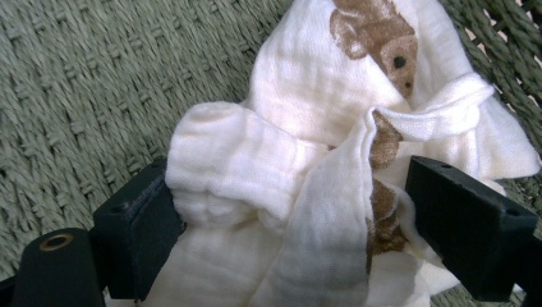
**Question:** If you measured straight from the cloth near 307,192 to the basket near 83,82 with a ruler, what would you get?
(A) 8.0 centimeters
(B) 11.6 centimeters
**Answer:** (B) 11.6 centimeters

**Question:** Compute the norm of the vector from point 501,202 to point 97,161.
(A) 1.6 centimeters
(B) 14.4 centimeters
(C) 7.0 centimeters
(D) 3.4 centimeters
**Answer:** (B) 14.4 centimeters

**Question:** Give me the depth of the cloth near 307,192.
(A) 8.1 centimeters
(B) 5.8 centimeters
**Answer:** (A) 8.1 centimeters

**Question:** What distance is the basket near 83,82 from the camera at?
(A) 23.3 centimeters
(B) 12.7 centimeters
**Answer:** (B) 12.7 centimeters

**Question:** Between point 526,41 and point 86,117, how far is it?
(A) 14.0 centimeters
(B) 22.0 centimeters
(C) 34.6 centimeters
(D) 8.9 centimeters
**Answer:** (B) 22.0 centimeters

**Question:** Could you check which is nearer to the camera, point 340,248 or point 97,161?
(A) point 97,161
(B) point 340,248
**Answer:** (B) point 340,248

